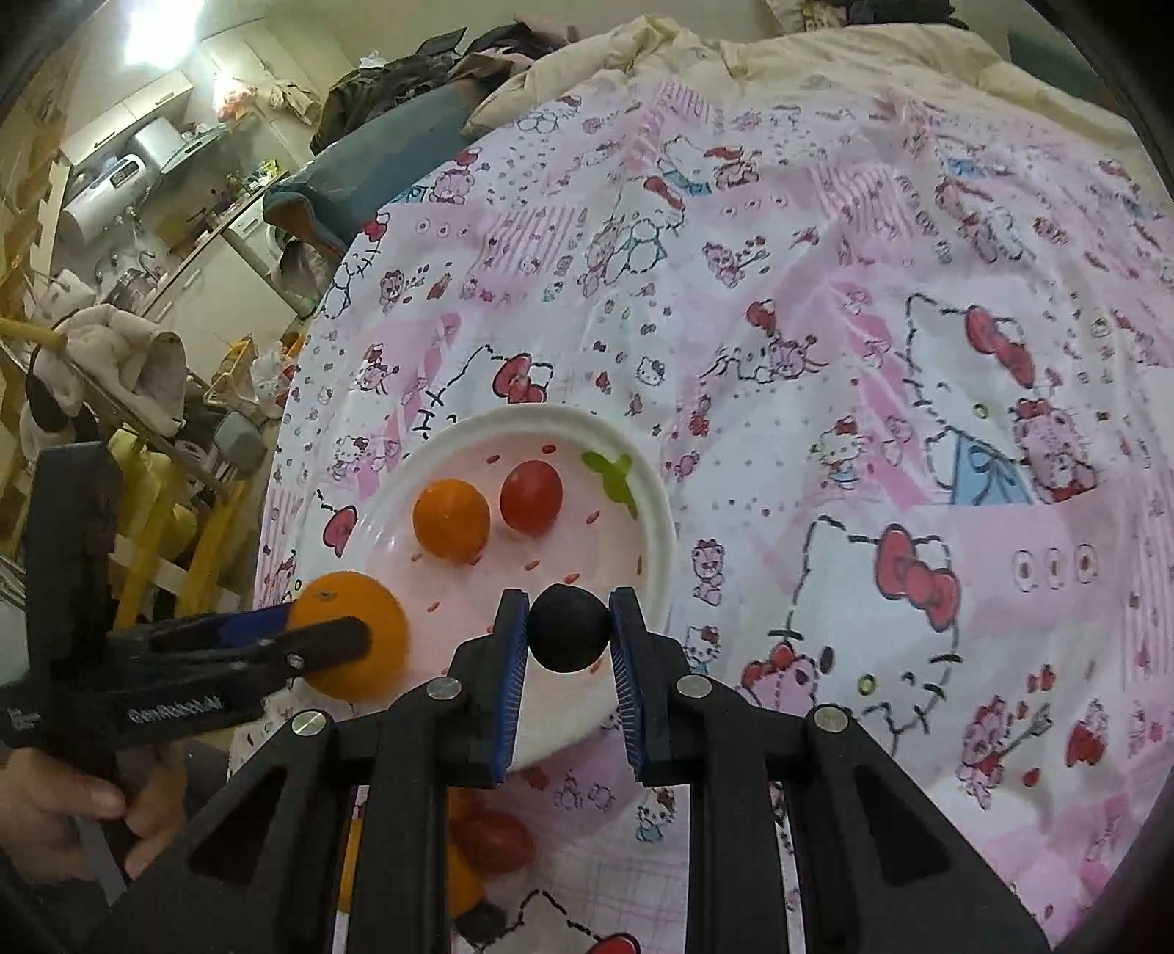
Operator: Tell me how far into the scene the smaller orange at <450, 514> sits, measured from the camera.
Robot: 23.1 cm.
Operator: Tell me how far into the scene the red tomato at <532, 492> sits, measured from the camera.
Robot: 22.9 cm.
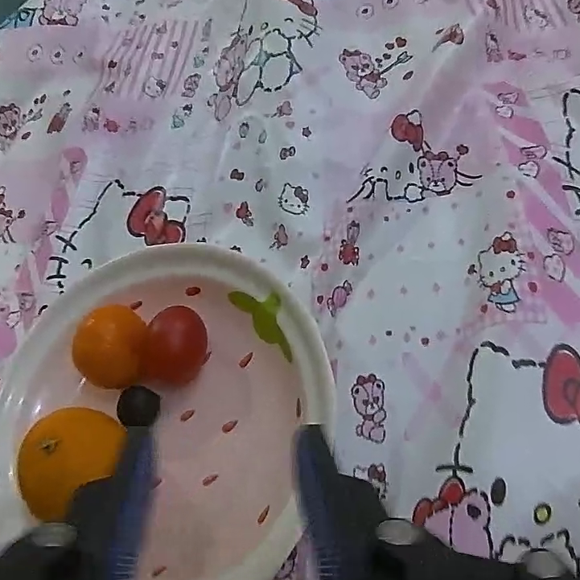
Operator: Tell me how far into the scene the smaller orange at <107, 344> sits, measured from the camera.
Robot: 24.4 cm.
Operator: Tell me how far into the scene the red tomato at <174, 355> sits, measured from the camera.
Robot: 23.8 cm.
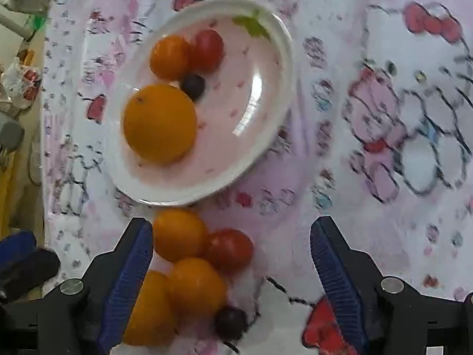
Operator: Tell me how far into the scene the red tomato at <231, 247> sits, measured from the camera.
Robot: 19.9 cm.
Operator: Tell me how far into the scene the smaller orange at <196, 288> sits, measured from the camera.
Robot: 18.4 cm.
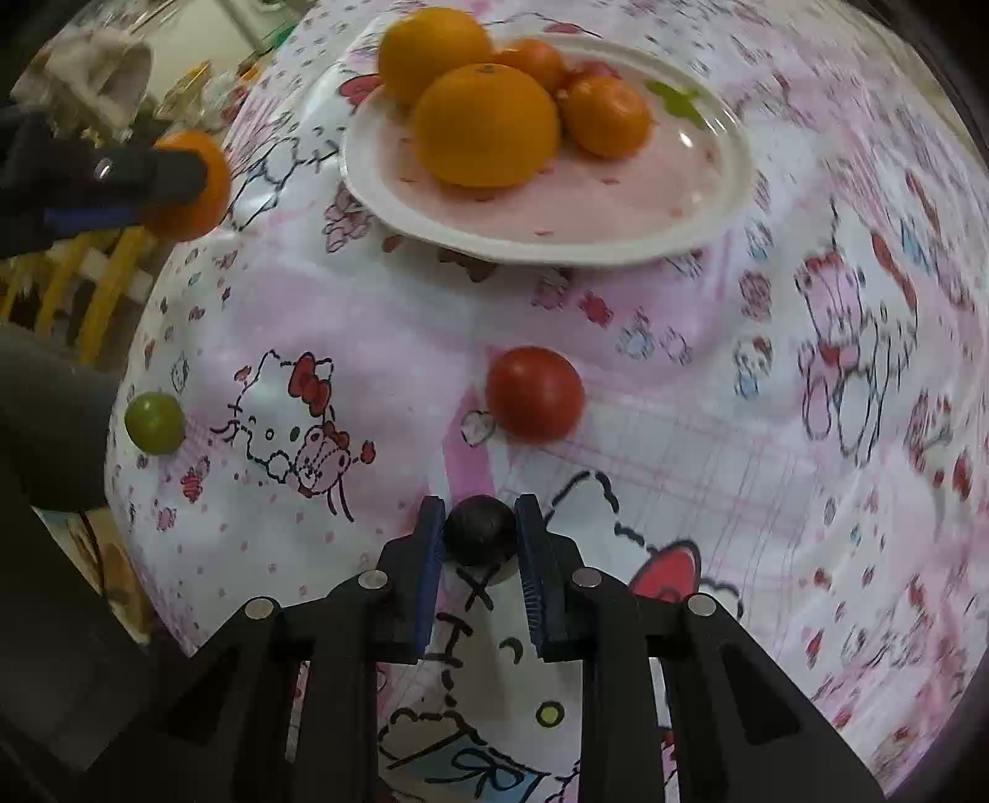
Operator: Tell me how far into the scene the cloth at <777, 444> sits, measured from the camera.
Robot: 10.5 cm.
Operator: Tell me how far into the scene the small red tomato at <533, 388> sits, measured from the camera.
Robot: 11.3 cm.
